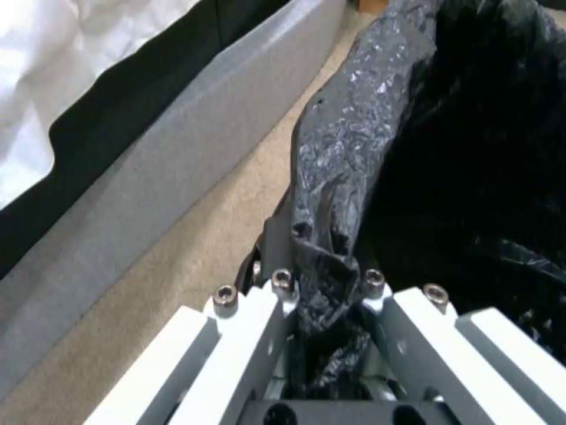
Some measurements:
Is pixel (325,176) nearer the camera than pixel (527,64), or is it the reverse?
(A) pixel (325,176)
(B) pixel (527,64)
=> A
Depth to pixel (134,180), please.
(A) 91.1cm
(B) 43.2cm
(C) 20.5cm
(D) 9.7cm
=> B
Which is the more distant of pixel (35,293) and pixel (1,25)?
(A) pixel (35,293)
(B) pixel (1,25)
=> A
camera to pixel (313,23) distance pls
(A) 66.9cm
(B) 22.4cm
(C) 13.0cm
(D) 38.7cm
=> A
